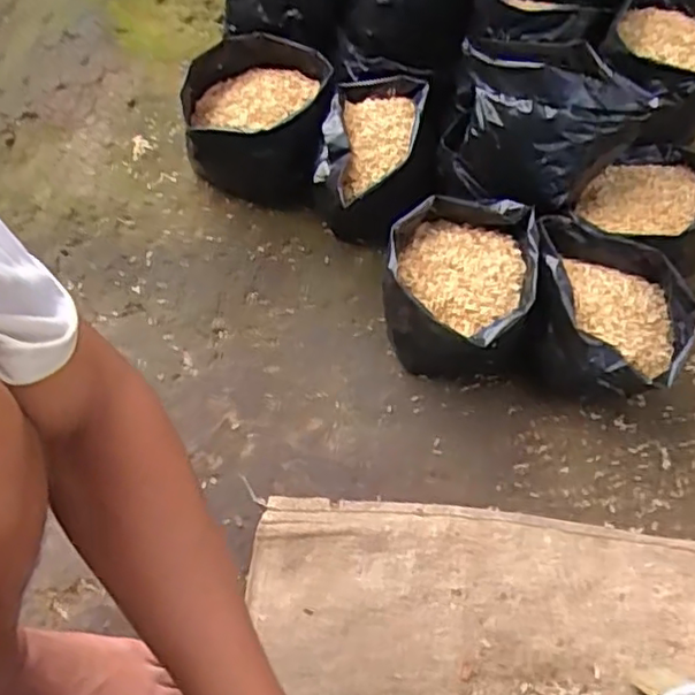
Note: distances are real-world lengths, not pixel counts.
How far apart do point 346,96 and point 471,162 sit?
0.17 meters

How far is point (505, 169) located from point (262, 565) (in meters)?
0.45

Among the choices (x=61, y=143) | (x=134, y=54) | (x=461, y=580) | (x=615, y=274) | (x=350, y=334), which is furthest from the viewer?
(x=134, y=54)

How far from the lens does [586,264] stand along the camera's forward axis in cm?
70.7

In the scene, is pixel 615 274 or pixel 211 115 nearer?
pixel 615 274

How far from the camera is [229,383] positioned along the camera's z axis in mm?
747

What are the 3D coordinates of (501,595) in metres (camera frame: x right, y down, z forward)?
(0.131, 0.211, 0.626)

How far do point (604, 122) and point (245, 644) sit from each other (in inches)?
22.83

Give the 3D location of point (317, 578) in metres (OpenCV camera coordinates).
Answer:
(-0.026, 0.196, 0.626)

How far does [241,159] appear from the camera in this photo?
823mm

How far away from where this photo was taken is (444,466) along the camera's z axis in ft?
2.29

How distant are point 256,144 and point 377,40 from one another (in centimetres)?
18.8

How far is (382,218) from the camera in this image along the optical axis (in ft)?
2.56

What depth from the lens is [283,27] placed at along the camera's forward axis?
2.869ft

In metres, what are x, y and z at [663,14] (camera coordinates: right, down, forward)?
(0.336, -0.355, 0.783)

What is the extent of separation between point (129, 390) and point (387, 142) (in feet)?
1.64

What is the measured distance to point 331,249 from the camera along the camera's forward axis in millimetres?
846

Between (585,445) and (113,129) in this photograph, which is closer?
(585,445)

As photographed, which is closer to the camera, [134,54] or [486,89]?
[486,89]

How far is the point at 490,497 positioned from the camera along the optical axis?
67.9 cm

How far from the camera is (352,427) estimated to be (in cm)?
72.6

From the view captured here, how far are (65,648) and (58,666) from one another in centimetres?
2.4

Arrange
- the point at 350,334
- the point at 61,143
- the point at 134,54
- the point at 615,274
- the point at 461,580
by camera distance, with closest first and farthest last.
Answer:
the point at 461,580
the point at 615,274
the point at 350,334
the point at 61,143
the point at 134,54
